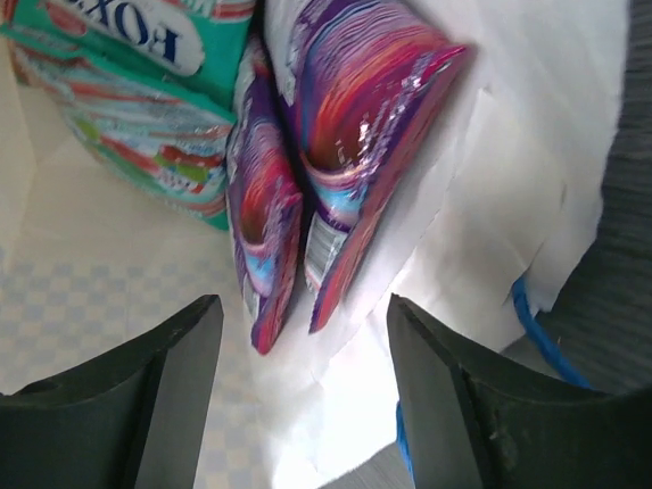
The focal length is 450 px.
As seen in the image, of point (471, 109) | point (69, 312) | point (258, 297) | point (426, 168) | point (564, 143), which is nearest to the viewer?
point (564, 143)

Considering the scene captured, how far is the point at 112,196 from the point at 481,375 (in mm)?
338

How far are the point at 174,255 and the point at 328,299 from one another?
6.72 inches

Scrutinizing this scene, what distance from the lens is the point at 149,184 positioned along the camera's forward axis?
289 millimetres

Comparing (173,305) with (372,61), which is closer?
(372,61)

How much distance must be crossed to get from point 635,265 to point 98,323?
281mm

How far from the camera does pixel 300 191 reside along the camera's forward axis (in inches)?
7.39

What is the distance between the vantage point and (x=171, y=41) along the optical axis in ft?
0.73

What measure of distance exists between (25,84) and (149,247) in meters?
0.14

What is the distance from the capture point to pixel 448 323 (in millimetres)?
153

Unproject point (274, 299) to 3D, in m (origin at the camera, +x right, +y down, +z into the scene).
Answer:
(-0.025, 0.027, 0.214)

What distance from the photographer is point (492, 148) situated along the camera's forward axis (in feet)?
0.42

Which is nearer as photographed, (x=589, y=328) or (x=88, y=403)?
(x=88, y=403)

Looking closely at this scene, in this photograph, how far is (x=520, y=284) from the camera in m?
0.13

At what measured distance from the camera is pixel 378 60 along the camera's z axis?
0.464ft

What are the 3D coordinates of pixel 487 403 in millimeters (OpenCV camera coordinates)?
(24, 24, 66)

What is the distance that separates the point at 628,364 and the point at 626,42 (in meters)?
0.07

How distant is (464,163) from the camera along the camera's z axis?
5.49 inches

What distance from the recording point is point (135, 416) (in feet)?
0.24

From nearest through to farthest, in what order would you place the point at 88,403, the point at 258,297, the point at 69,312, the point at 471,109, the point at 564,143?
the point at 88,403 → the point at 564,143 → the point at 471,109 → the point at 258,297 → the point at 69,312

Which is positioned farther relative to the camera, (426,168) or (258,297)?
(258,297)

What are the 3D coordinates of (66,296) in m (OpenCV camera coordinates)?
(-0.169, 0.034, 0.283)

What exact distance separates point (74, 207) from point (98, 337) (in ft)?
0.38
